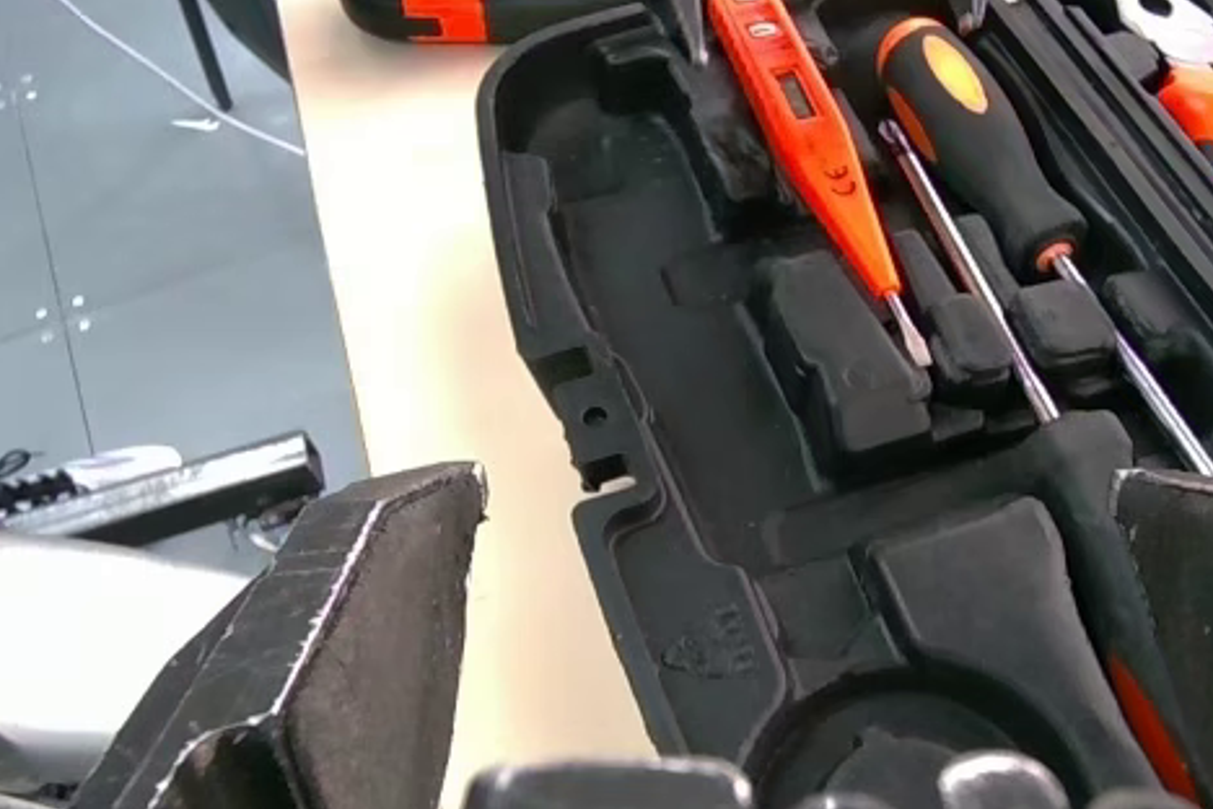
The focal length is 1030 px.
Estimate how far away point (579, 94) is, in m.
0.267
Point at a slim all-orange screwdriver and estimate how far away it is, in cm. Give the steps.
Position in the image: (791, 102)
Edges: (797, 188), (860, 158)
Apparent size = sqrt((860 - 797)^2 + (188 - 158)^2) = 70 px
Physical size: about 1.6 cm
Distance = focal length * physical size / apparent size = 1030 * 1.6 / 70 = 23.5 cm
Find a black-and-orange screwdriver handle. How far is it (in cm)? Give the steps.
Position in the image: (955, 110)
Edges: (937, 169), (1016, 116)
Apparent size = sqrt((1016 - 937)^2 + (169 - 116)^2) = 95 px
Physical size: about 2.3 cm
Distance = focal length * physical size / apparent size = 1030 * 2.3 / 95 = 24.9 cm
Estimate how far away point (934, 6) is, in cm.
27.8
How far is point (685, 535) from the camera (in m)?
0.188
